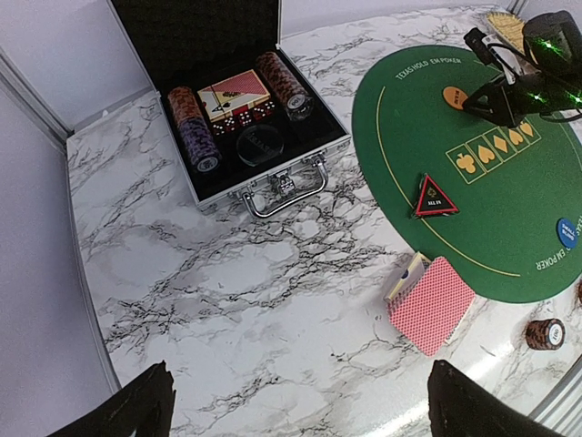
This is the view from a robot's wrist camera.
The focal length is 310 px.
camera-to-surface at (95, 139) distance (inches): 16
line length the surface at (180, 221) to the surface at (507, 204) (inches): 18
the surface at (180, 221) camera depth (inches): 14
